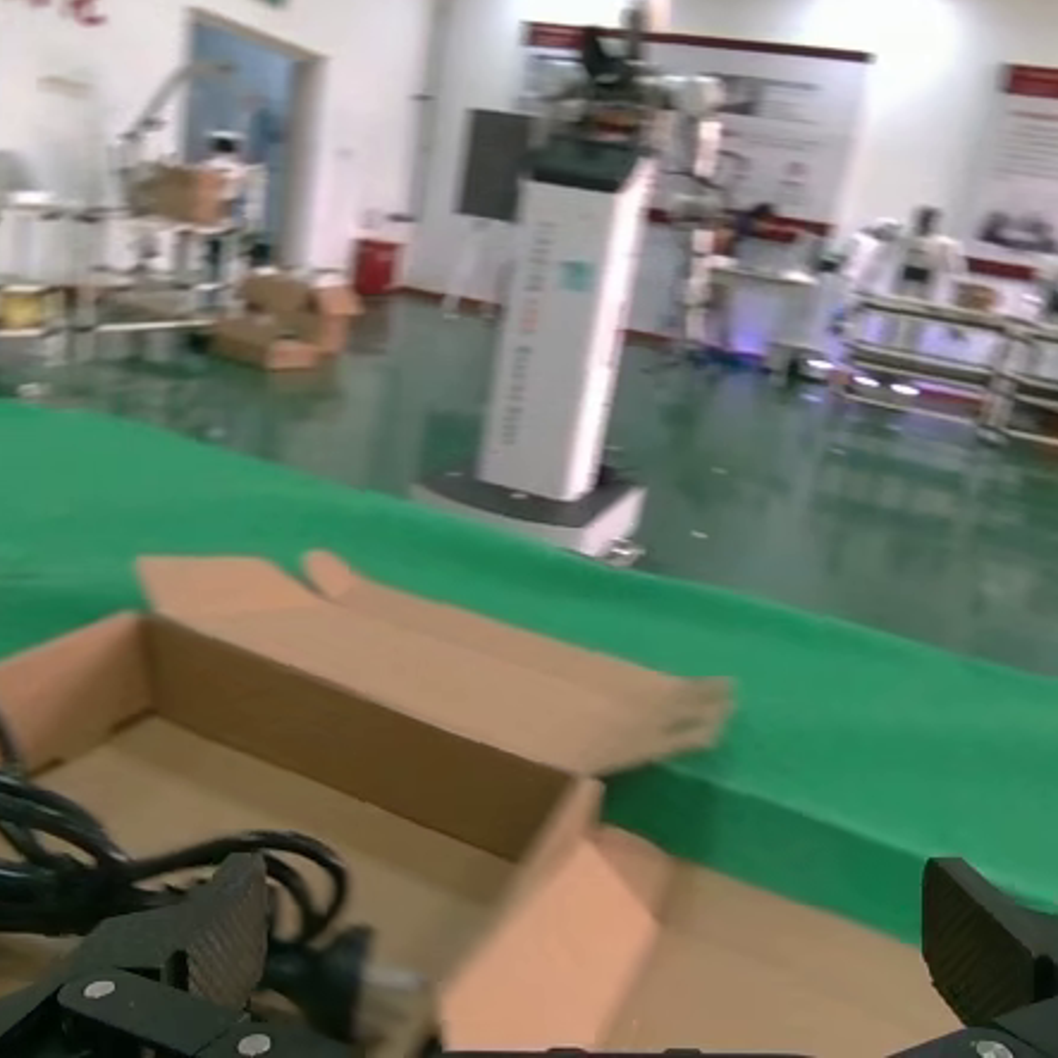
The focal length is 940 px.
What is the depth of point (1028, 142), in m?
5.906
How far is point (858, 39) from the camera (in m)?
6.062
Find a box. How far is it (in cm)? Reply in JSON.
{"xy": [431, 736], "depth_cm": 41.2}
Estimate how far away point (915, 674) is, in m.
0.642
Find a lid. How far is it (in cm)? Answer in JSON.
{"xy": [583, 712], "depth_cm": 50.2}
